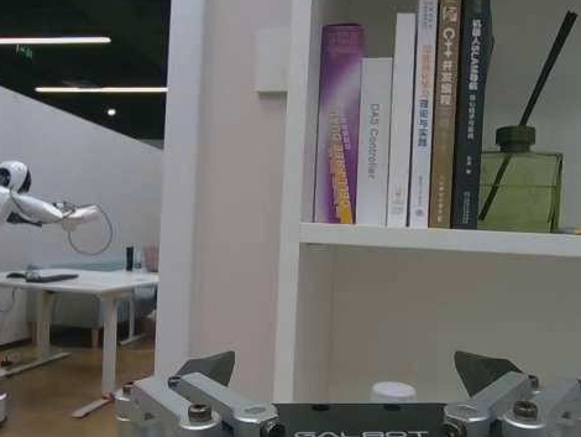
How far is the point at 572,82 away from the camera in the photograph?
1.997ft

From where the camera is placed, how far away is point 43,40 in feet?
20.396

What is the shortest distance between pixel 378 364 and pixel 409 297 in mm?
102

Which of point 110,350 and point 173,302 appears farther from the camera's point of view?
point 110,350

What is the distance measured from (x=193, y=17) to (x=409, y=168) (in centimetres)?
44.2

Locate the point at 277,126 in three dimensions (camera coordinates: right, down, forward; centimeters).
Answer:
(-1.8, -13.1, 70.9)

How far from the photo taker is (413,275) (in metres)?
0.642

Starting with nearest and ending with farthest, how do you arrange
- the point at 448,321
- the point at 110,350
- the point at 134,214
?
the point at 448,321 < the point at 110,350 < the point at 134,214

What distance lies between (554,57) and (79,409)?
3.054 metres

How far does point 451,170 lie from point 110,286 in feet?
9.391

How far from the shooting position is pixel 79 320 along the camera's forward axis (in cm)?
415.0

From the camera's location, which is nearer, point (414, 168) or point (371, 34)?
point (414, 168)

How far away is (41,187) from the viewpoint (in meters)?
4.370

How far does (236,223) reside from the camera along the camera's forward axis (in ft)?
2.353

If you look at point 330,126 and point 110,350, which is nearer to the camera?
point 330,126

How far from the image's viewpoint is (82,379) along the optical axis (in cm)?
337.0

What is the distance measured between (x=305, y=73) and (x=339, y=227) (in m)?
0.141

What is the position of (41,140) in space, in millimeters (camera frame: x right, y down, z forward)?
(-2184, -679, 4418)

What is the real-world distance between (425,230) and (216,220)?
0.381 m

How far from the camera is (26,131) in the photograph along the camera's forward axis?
4.262 m

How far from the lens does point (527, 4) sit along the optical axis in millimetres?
624

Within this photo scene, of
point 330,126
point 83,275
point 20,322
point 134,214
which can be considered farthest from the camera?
point 134,214

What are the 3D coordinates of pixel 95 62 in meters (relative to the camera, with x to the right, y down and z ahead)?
(-2.634, -2.105, 6.846)
